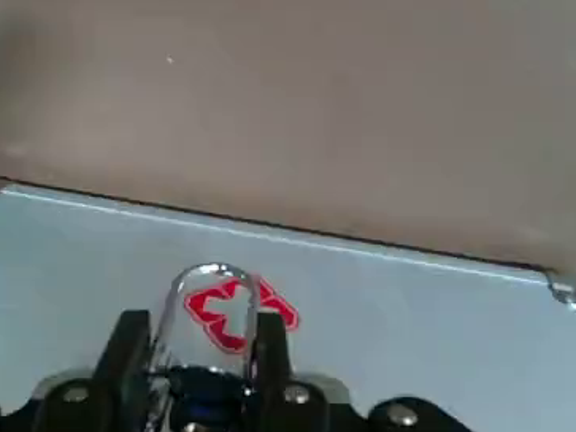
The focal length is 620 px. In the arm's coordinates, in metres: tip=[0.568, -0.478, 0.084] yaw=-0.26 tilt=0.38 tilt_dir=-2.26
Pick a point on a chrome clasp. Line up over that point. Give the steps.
Chrome clasp: pixel (211, 304)
Spot straight below the gripper: (205, 345)
Error right in the picture ≈ -0.003 m
Error up in the picture ≈ -0.006 m, ignoring height (the point only appears above the landing spot because of the viewpoint)
Picture right, in the arm's axes = (cos(yaw), sin(yaw)) = (cos(-0.26), sin(-0.26)) = (0.966, -0.257)
Picture up, in the arm's axes = (-sin(yaw), cos(yaw)) = (0.257, 0.966)
Move = error right × picture right + error up × picture up = -0.003 × (0.966, -0.257) + (-0.006) × (0.257, 0.966) = (-0.004, -0.005) m
Target = tip + move = (0.568, -0.478) + (-0.004, -0.005) = (0.564, -0.483) m
Length of the move = √((-0.004)² + (-0.005)²) = 0.006 m
Lined up before moving (within 0.02 m)? 0.006 < 0.02, so yes
